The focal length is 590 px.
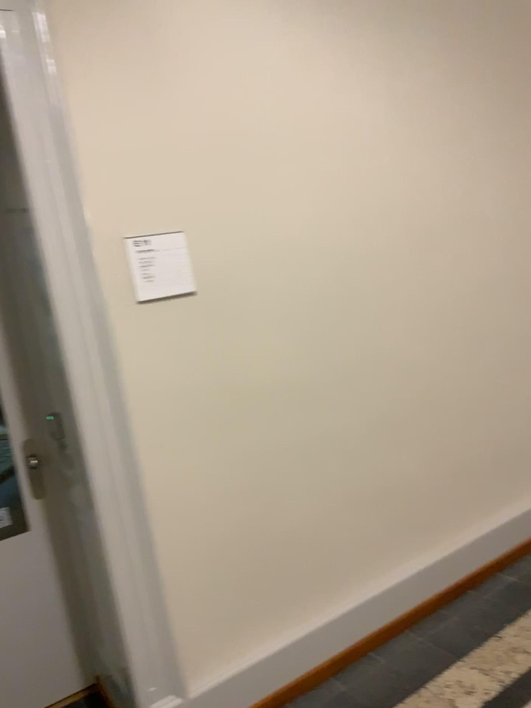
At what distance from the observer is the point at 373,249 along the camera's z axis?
2.43 m

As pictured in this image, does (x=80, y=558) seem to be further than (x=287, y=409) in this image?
Yes

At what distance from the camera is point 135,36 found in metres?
1.90

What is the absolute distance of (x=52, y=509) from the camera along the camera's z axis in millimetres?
2404

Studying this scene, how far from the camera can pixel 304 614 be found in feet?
7.35

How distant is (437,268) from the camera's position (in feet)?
8.57

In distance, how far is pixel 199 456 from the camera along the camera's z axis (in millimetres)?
2014

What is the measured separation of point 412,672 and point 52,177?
2123 millimetres

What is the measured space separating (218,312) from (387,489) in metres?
1.06

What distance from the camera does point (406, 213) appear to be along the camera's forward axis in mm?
2523

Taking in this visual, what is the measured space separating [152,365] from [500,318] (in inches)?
69.7

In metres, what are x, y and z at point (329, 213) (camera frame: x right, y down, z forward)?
(0.26, -0.52, 2.31)

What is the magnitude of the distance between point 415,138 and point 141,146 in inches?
49.6

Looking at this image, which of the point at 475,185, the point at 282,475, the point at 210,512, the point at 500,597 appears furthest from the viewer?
the point at 475,185

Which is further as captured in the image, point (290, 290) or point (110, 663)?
point (110, 663)

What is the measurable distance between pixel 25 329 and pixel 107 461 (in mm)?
780

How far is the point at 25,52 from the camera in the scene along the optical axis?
5.72ft

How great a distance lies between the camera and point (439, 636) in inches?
92.2

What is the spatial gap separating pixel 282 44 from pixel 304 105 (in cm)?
23

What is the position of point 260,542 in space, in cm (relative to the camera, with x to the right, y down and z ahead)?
(-2, 71, 214)

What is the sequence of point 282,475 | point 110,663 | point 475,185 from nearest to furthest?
point 282,475, point 110,663, point 475,185

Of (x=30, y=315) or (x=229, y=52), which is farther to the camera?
(x=30, y=315)

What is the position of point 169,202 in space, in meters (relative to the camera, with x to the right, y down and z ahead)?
(-0.32, -0.48, 1.97)
